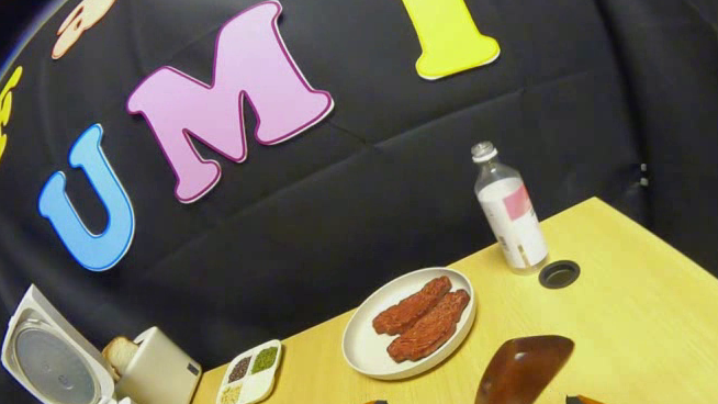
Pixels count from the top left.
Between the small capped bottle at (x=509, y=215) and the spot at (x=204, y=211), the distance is 558 mm.
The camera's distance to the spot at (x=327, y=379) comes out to 436 mm.
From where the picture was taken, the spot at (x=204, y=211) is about 654 mm away.
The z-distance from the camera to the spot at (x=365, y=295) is 695 mm.
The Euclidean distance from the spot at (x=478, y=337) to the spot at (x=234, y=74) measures 623 mm.
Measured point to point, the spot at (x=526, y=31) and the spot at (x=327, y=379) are 750 mm apart.
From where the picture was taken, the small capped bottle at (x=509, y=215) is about 382 mm away.
